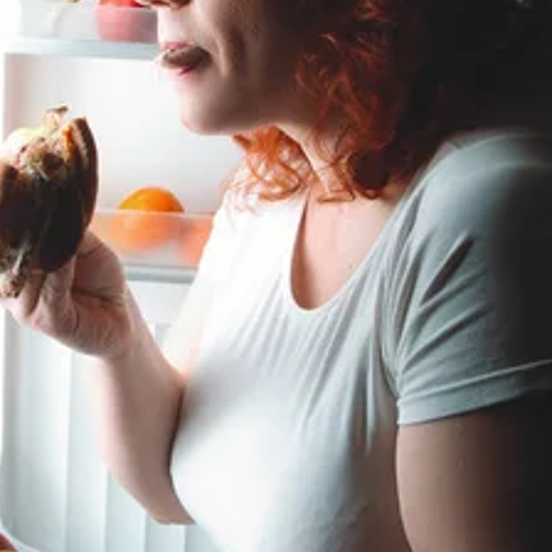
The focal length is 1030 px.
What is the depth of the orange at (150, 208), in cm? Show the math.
Edges: (117, 213), (183, 213)
Real size ~ 8.7 cm
Size in pixels = 183 - 117 = 66 px
Distance from the camera = focal length * real size / size in pixels = 1030 * 8.7 / 66 = 135.8 cm
